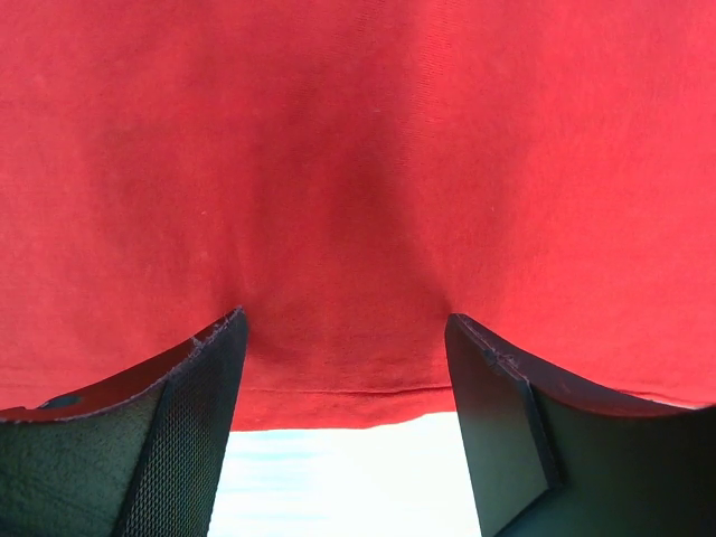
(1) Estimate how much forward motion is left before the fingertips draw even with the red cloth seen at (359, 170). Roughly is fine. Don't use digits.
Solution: One inch.
